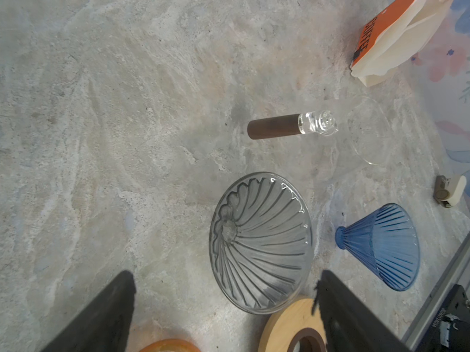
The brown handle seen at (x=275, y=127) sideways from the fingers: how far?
5.6 centimeters to the right to line up with the brown handle seen at (x=275, y=127).
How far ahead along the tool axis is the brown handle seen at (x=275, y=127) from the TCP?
17.9 centimeters ahead.
